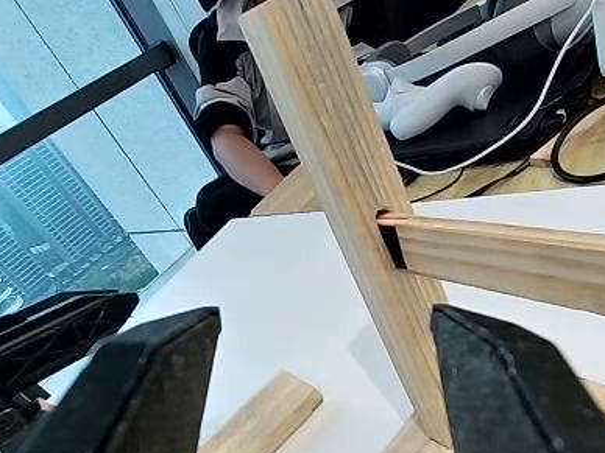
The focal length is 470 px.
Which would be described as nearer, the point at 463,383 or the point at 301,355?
the point at 463,383

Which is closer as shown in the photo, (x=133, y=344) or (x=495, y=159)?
(x=133, y=344)

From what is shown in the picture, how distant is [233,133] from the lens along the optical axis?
1.08 meters

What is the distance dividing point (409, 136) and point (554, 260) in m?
0.46

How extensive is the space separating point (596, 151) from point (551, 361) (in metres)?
0.45

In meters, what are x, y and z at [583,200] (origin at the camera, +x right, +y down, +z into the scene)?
(0.225, -0.021, 0.376)

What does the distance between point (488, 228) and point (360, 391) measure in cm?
18.3

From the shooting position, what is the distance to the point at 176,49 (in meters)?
1.75

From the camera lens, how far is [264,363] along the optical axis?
385 mm

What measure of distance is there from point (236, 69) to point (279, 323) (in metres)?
0.85

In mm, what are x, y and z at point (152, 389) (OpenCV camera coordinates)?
(-21, 23, 66)

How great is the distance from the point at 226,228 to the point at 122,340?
2.014ft

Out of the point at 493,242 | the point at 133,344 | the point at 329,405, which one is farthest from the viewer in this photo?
the point at 329,405

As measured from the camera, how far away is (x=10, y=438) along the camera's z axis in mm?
244

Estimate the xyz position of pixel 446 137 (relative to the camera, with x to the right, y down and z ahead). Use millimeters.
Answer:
(163, -98, 544)

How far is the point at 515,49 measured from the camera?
1.887 feet

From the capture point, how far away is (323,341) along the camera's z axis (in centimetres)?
37.4

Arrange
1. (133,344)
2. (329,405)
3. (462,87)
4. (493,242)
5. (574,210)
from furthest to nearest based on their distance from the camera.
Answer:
(462,87)
(574,210)
(329,405)
(493,242)
(133,344)

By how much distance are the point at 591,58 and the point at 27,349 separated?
0.58 m

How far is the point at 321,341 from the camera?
0.38m

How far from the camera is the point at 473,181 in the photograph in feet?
1.62

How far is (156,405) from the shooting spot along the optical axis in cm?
6.7
